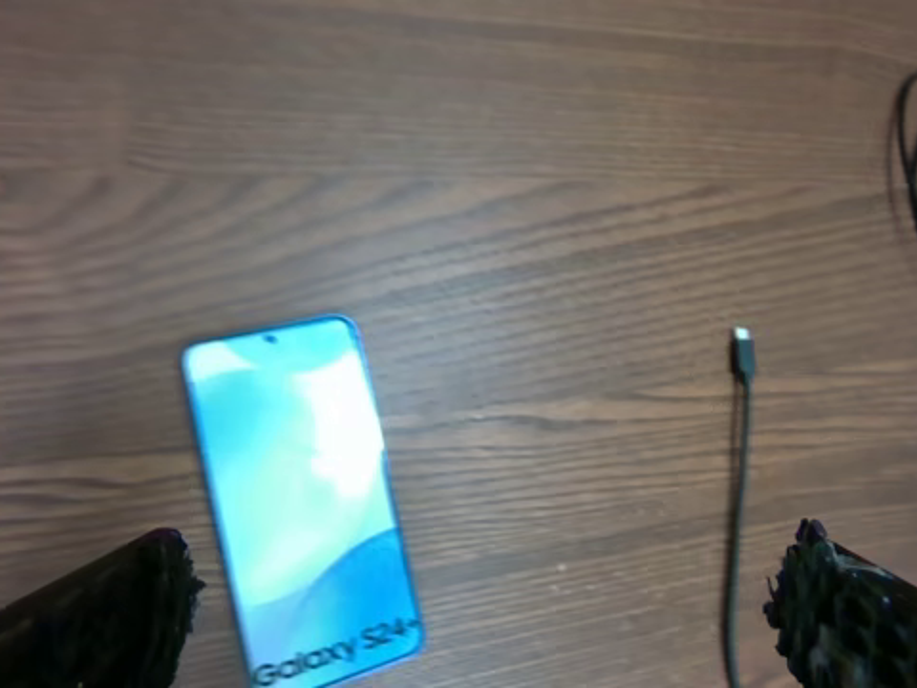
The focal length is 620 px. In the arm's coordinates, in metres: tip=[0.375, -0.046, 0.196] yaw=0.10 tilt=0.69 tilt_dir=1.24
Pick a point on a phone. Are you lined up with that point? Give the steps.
Phone: pixel (276, 381)
Where the gripper would land if it went straight down: (349, 483)
Offset right in the picture ~ -0.035 m
Offset up in the picture ~ 0.046 m
Picture right, in the arm's axes = (cos(yaw), sin(yaw)) = (cos(0.10), sin(0.10)) = (0.995, 0.100)
Picture up, in the arm's axes = (-sin(yaw), cos(yaw)) = (-0.100, 0.995)
Move = offset right * picture right + offset up * picture up = -0.035 * (0.995, 0.100) + 0.046 * (-0.100, 0.995) = (-0.039, 0.042) m
New position = tip + move = (0.375, -0.046) + (-0.039, 0.042) = (0.336, -0.004) m
Distance to move = sqrt((-0.039)**2 + 0.042**2) = 0.057 m
Lined up (within 0.02 m)? 0.057 >= 0.02, so no
